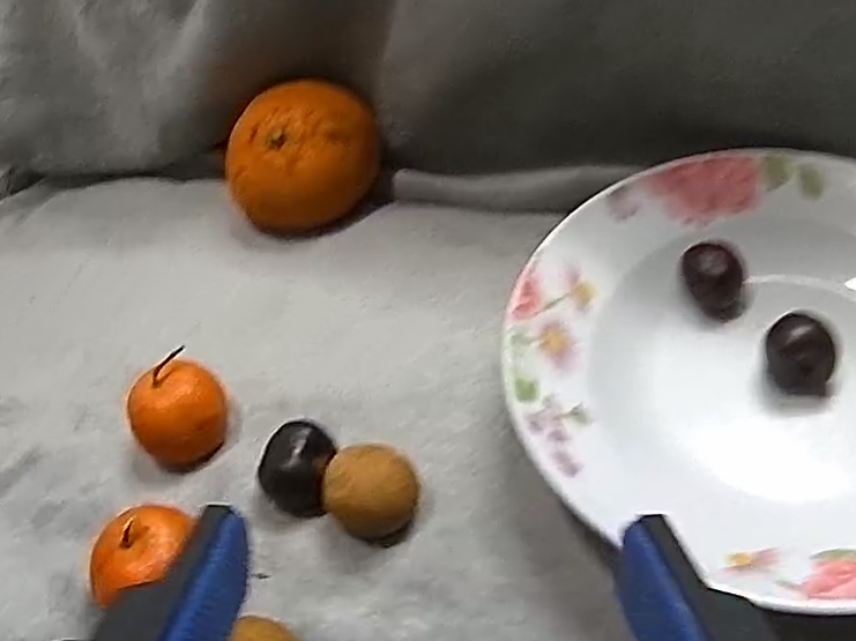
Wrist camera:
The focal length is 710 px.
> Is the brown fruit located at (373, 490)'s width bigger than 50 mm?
no
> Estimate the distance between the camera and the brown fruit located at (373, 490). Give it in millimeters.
194 mm
